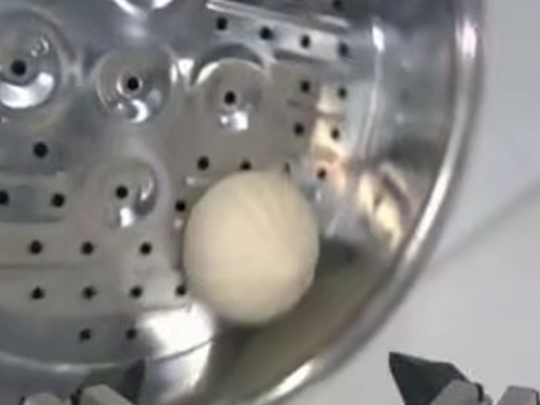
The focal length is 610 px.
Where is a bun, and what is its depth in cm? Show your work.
Pixel: (251, 245)
Endpoints: (250, 170), (250, 324)
Size in the image = 324 − 170 = 154 px
Physical size ≈ 7.5 cm
Distance = focal length × physical size ÷ size in the image = 610 × 7.5 ÷ 154 = 29.7 cm
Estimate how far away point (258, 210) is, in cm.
28.7
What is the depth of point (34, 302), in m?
0.283
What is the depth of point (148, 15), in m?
0.273
